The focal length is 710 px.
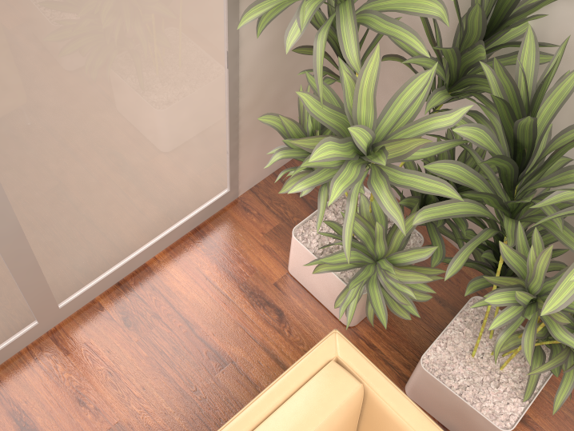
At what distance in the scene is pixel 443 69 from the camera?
2.37 meters

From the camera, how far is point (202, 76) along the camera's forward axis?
261 cm

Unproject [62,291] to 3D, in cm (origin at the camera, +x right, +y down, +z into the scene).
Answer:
(-90, 31, 286)

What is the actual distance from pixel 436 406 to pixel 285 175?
1.37m

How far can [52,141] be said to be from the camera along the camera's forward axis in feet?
7.44

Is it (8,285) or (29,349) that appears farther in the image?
(29,349)

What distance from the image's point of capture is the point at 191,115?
272cm

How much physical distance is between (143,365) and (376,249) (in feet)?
3.71

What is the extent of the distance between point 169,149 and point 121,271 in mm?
645

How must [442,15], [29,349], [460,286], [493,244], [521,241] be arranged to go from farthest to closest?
[460,286], [29,349], [493,244], [442,15], [521,241]

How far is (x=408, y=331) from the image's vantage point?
3085 millimetres

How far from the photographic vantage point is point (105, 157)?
251 cm

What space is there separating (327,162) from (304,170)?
0.56 m

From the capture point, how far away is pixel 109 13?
210cm

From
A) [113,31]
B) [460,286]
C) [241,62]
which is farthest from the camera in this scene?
[460,286]

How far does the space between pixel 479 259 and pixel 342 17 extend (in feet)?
4.08

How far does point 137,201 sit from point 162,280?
48cm

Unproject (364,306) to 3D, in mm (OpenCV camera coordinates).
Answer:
(329, 386, 2959)

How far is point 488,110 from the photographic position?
2.13 meters

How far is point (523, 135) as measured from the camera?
6.39 ft

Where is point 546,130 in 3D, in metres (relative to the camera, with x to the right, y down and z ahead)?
(0.75, -0.25, 2.03)

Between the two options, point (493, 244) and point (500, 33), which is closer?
point (500, 33)

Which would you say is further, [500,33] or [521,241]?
[500,33]
